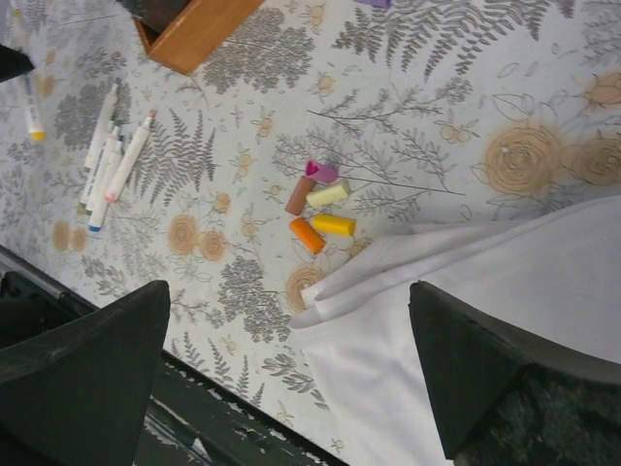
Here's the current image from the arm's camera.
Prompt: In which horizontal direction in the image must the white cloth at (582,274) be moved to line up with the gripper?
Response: Left

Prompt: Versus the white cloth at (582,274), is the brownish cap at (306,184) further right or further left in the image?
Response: Left

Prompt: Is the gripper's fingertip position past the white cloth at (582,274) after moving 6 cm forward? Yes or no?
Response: Yes

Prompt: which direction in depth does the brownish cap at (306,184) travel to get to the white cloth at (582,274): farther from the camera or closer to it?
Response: Closer

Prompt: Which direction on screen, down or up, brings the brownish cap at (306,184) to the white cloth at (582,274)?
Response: Down

